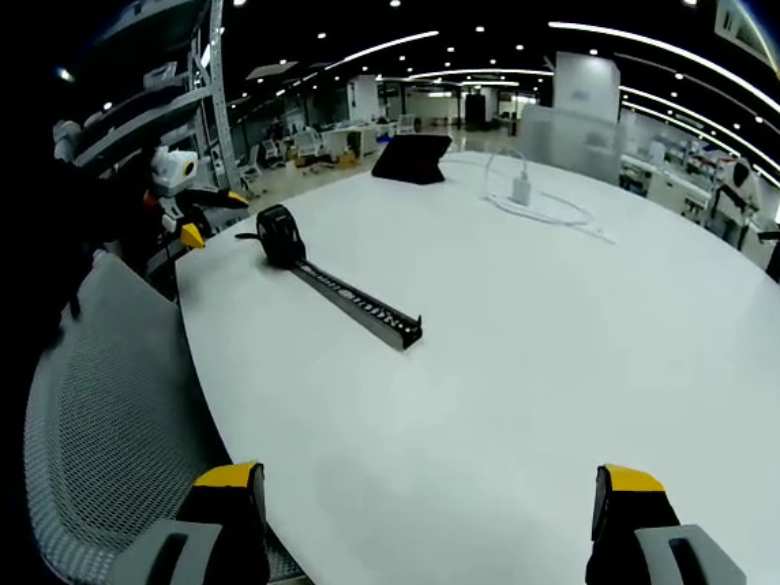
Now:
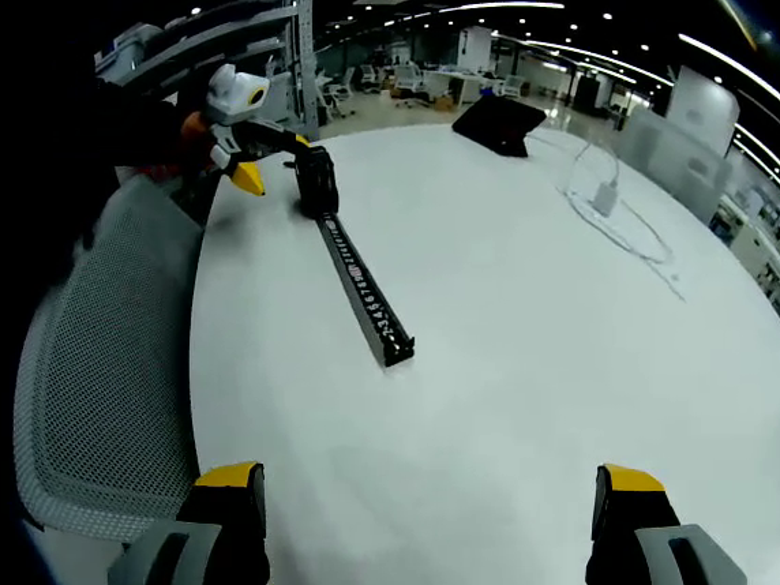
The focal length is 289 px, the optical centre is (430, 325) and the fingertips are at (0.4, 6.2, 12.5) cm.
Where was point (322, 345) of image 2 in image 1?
[339, 352]
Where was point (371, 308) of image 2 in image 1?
[373, 312]
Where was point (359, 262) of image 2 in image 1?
[346, 286]
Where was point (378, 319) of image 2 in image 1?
[383, 318]
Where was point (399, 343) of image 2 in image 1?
[408, 327]
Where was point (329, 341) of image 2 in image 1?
[344, 348]
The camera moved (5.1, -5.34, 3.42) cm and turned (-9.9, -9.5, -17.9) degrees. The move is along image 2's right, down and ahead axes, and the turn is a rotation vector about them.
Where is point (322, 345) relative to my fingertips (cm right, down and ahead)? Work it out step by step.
Match in image 1: (339, 352)
Lens distortion: small
Corrected for the turn = (339, 352) rotated by (9.9, 9.5, 17.9) degrees = (392, 281)
Parallax in x = 392 - 322 = 70 px
Pixels from centre = 392 - 430 = -38 px
Depth = (focal length * move right - pixels from centre * move ahead) / parallax = (289 * 5.1 - (-38) * 3.42) / 70 = (1473.9 - (-129.96)) / 70 = 1603.86 / 70 = 22.9 cm
Right of the camera: about -9.0 cm
Down from the camera: about 1.7 cm
Offset = (right, down, depth) - fingertips = (-9.0, 1.7, 22.9) - (0.4, 6.2, 12.5) = (-9.4, -4.5, 10.4) cm
Between the fingers? no
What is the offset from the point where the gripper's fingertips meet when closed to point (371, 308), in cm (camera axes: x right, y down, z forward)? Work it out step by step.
Match in image 1: (373, 312)
Lens distortion: small
Corrected for the turn = (373, 312) rotated by (9.9, 9.5, 17.9) degrees = (435, 253)
Parallax in x = 435 - 371 = 64 px
Pixels from centre = 435 - 430 = 5 px
Depth = (focal length * move right - pixels from centre * move ahead) / parallax = (289 * 5.1 - 5 * 3.42) / 64 = (1473.9 - 17.1) / 64 = 1456.8 / 64 = 22.8 cm
Right of the camera = (x - centre x) * depth / focal length = (371 - 430) * 22.8 / 289 = -4.7 cm
Down from the camera = (y - centre y) * depth / focal length = (308 - 325) * 22.8 / 289 = -1.3 cm
Offset = (right, down, depth) - fingertips = (-4.7, -1.3, 22.8) - (0.4, 6.2, 12.5) = (-5.1, -7.5, 10.3) cm
Between the fingers? no
